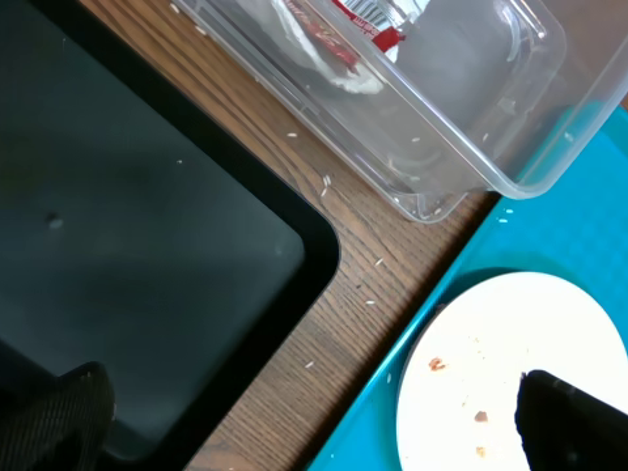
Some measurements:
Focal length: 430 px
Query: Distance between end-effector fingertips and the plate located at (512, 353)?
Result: ~9.9 in
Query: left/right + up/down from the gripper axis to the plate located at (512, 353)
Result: right by 5.4 in, down by 5.3 in
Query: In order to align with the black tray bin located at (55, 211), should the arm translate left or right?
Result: left
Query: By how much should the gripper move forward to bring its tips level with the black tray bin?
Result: ~5.6 in
